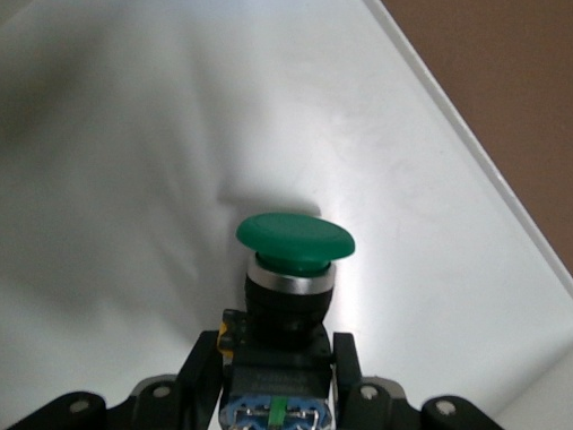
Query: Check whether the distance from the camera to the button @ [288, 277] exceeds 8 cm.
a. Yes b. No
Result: a.
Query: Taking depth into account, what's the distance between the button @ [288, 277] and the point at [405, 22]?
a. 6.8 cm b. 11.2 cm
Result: b.
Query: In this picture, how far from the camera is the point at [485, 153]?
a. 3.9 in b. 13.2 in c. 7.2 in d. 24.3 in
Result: c.
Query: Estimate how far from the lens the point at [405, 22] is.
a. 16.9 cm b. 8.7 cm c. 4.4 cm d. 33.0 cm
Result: a.
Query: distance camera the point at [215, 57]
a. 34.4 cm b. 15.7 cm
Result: b.
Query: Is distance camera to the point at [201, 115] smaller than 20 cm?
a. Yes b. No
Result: a.
